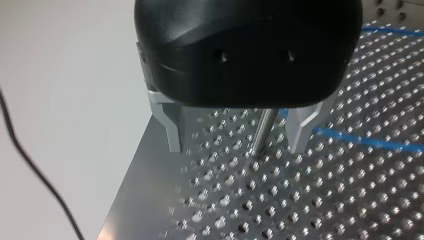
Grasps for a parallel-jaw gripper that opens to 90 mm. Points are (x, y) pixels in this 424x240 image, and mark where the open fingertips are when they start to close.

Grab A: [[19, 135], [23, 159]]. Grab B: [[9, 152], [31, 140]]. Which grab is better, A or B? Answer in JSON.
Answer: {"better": "B", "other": "too_narrow"}

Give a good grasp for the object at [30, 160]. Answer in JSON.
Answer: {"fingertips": [[6, 155], [35, 139]]}

